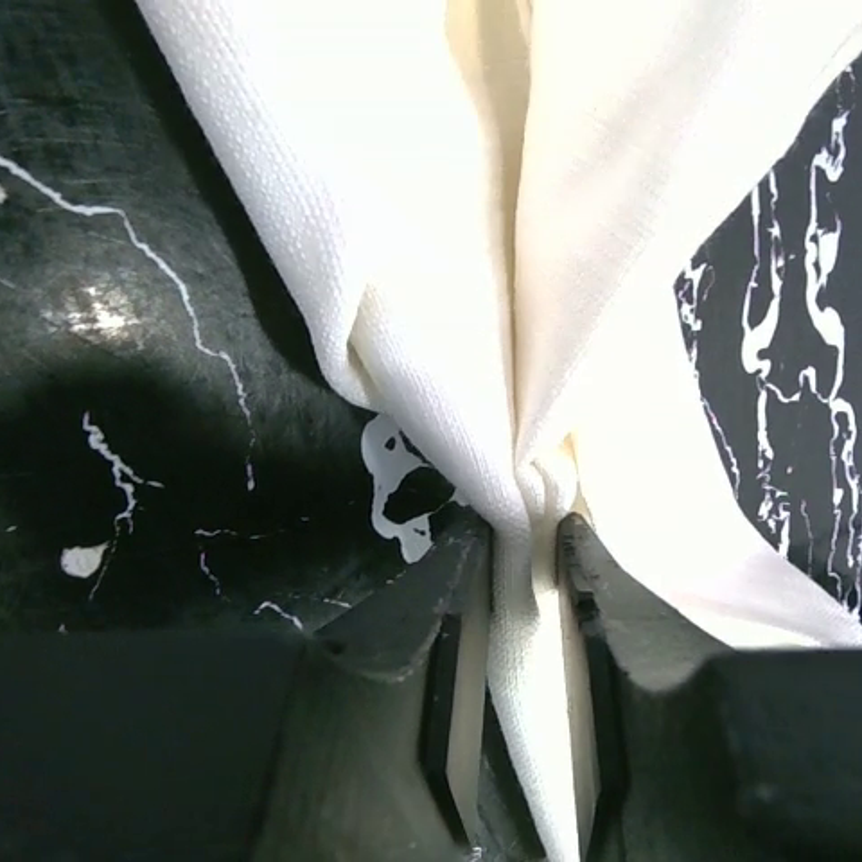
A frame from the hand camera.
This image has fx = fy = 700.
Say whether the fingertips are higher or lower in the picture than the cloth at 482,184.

lower

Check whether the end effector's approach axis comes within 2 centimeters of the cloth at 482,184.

no

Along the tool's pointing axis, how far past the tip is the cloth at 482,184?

1.5 inches

